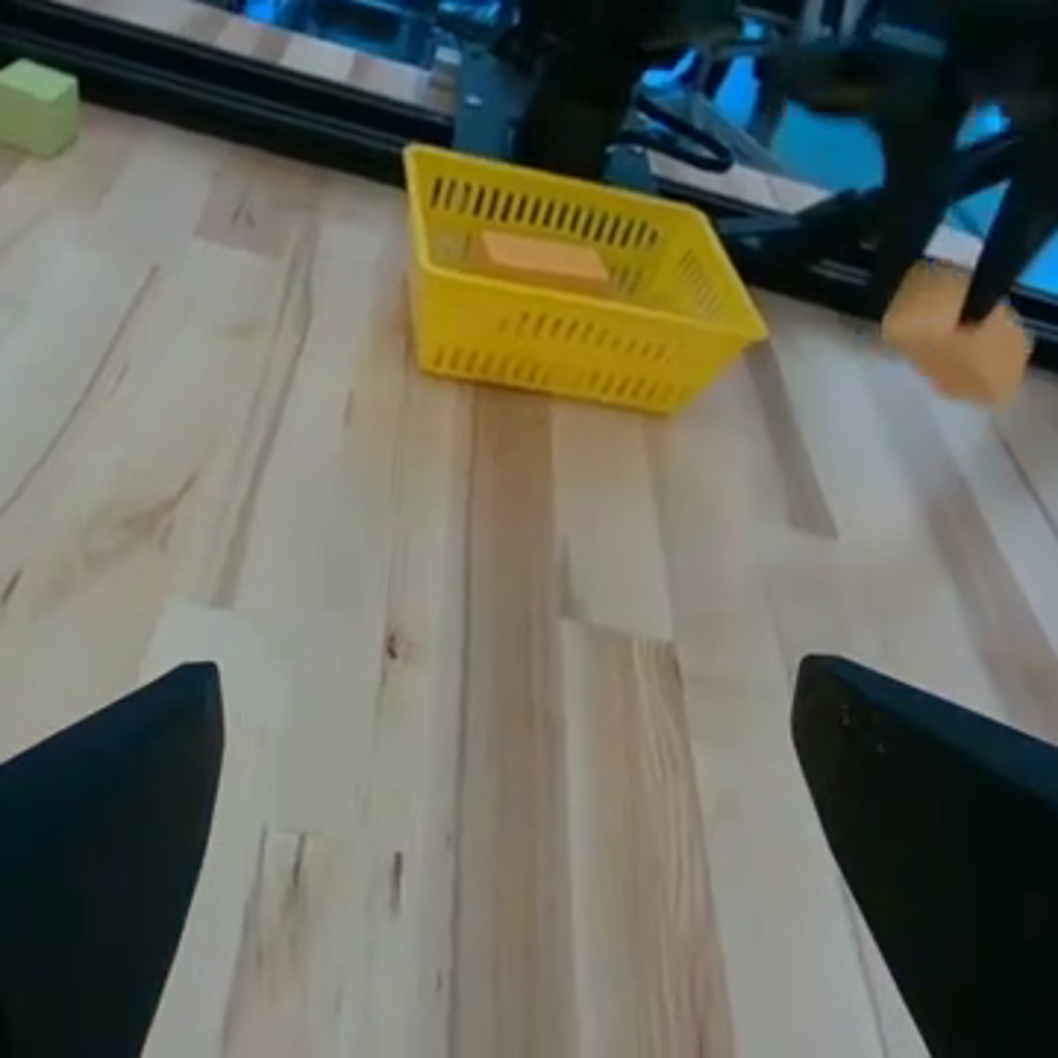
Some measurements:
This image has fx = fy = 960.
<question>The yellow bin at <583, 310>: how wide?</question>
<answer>I'd put it at 15.5 centimeters.</answer>
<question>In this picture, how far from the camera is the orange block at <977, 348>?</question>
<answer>Around 37.6 centimeters.</answer>
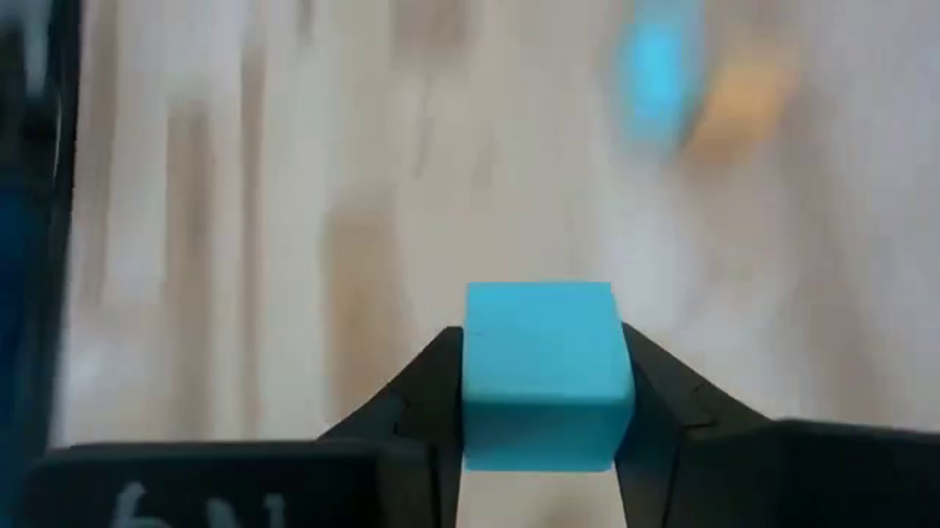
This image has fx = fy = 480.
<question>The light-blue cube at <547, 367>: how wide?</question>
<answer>I'd put it at 2.8 centimeters.</answer>
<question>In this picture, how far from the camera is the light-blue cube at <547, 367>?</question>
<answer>Around 7.9 centimeters.</answer>
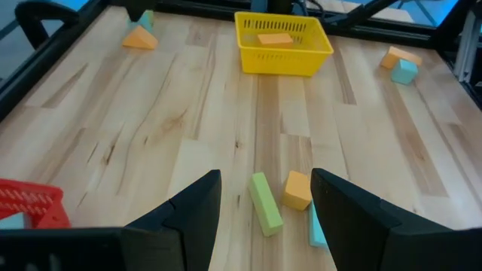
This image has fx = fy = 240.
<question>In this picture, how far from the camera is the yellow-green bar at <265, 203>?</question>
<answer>Around 24.9 centimeters.</answer>
